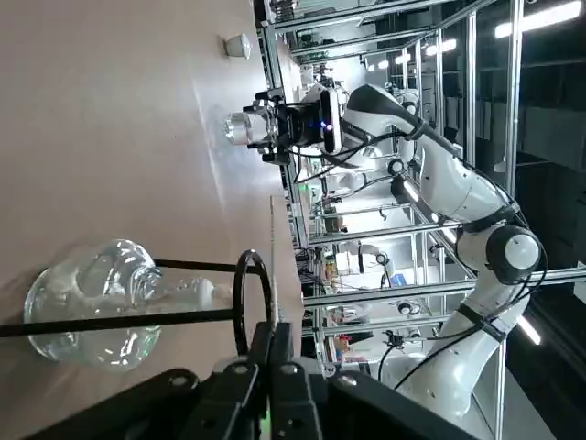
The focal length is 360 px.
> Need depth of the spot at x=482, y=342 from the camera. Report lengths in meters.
0.730 m
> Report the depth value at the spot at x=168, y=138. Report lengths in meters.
0.409 m
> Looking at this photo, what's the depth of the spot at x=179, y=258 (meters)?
0.400 m
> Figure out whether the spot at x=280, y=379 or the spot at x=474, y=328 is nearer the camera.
the spot at x=280, y=379
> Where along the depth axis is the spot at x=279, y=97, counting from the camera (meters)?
0.640 m
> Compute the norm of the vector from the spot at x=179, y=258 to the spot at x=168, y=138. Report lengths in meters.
0.139 m
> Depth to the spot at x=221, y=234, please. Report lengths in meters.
0.555 m
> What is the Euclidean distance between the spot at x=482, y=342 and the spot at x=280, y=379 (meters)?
0.767 m
